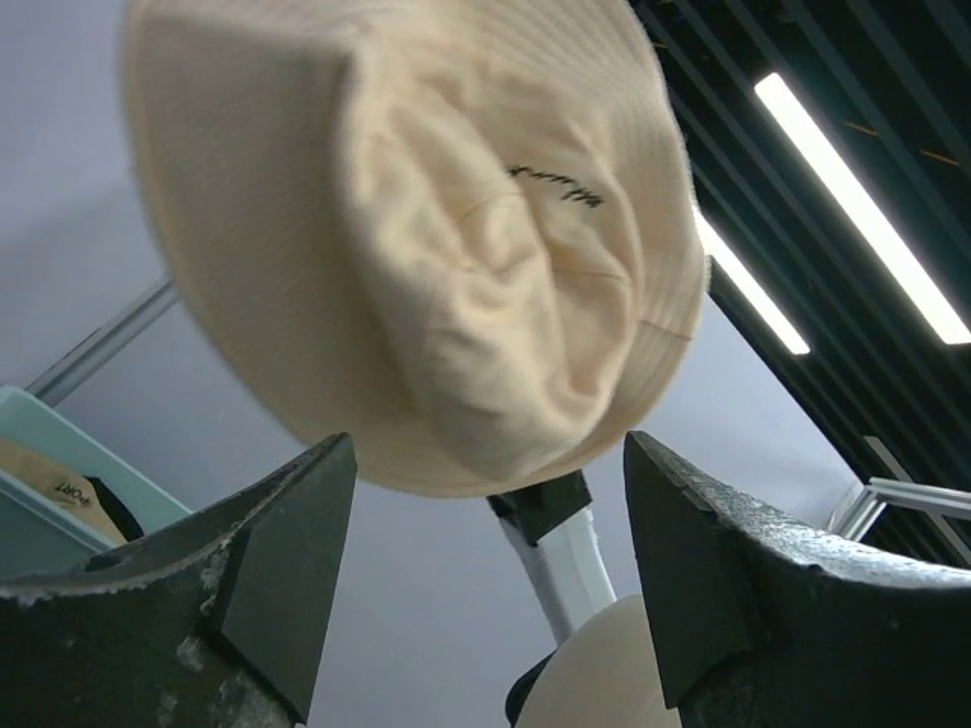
Prompt: lateral offset of the beige hat located at (601,678) from the end effector's fingertips. (Unit: centimetres) Answer in a sentence.
Response: The TCP must translate sideways to align with the beige hat located at (601,678), by 5.4 cm right.

Prompt: Camera distance of the beige hat located at (601,678) (centimetres)? Answer in a sentence.
Response: The photo places the beige hat located at (601,678) at a depth of 28.7 cm.

